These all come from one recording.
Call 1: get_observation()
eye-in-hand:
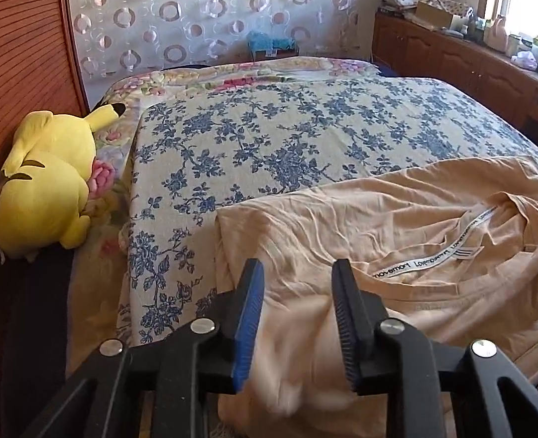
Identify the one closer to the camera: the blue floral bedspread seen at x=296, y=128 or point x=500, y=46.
blue floral bedspread seen at x=296, y=128
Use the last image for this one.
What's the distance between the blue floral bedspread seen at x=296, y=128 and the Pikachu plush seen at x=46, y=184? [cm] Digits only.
48.8
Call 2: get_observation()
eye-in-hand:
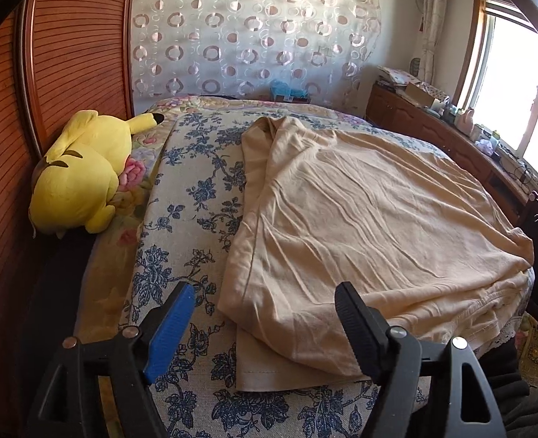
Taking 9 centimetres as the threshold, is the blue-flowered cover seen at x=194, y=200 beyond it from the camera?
Yes.
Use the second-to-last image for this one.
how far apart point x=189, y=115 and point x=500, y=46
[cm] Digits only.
184.2
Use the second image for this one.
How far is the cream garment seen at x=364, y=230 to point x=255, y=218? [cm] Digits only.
9.9
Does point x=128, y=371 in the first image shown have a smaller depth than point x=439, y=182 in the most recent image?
Yes.
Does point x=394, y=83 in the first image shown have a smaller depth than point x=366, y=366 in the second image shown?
No.
